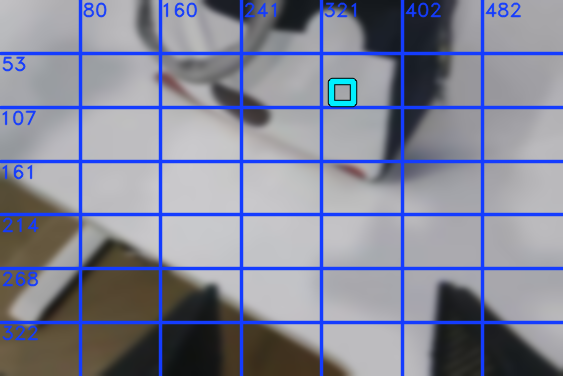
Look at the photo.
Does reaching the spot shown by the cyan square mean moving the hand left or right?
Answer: Right
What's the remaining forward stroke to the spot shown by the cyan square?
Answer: 312 millimetres
